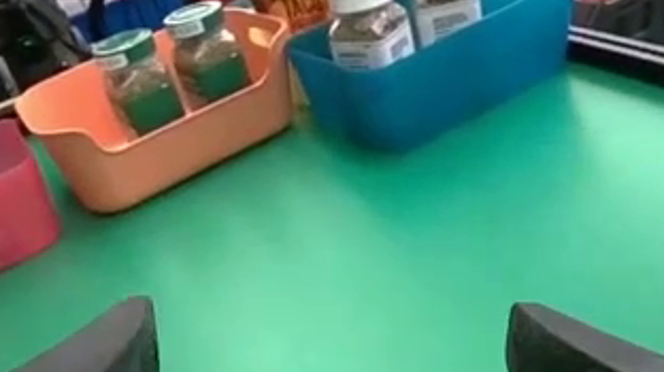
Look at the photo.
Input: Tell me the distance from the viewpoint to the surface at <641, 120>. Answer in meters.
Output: approx. 0.444 meters
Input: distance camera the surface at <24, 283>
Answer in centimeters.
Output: approx. 44.6 centimeters
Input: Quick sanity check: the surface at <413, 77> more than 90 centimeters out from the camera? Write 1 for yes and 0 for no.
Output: 0
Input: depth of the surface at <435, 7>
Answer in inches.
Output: approx. 18.8 inches
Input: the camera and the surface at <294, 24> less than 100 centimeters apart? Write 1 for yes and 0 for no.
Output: 1
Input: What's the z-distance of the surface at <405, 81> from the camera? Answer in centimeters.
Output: approx. 44.8 centimeters
